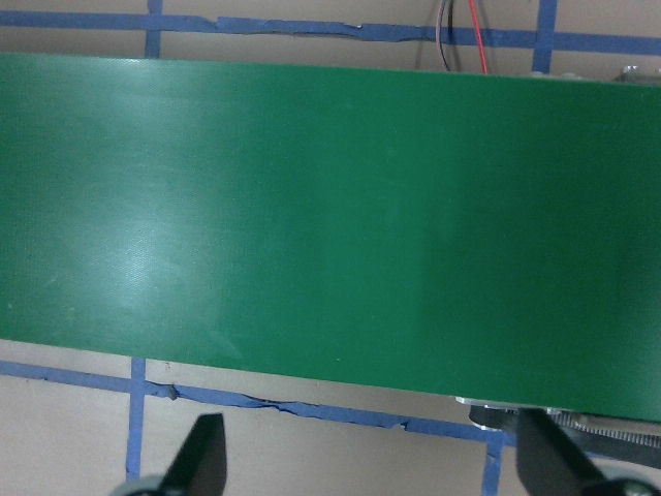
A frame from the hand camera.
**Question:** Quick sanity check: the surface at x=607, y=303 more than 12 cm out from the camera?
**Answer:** yes

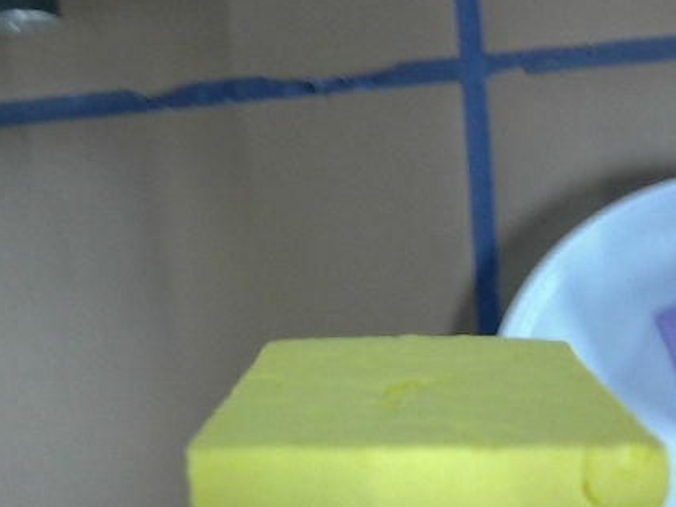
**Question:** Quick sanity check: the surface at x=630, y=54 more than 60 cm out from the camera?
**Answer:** no

